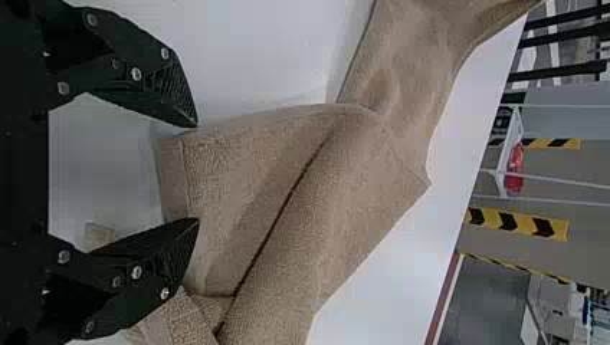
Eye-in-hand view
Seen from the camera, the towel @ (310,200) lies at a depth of 276 millimetres.
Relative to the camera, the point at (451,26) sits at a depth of 436 millimetres.
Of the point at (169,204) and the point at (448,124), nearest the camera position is the point at (169,204).
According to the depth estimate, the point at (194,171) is 222 millimetres from the camera.
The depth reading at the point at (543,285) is 5702 millimetres.
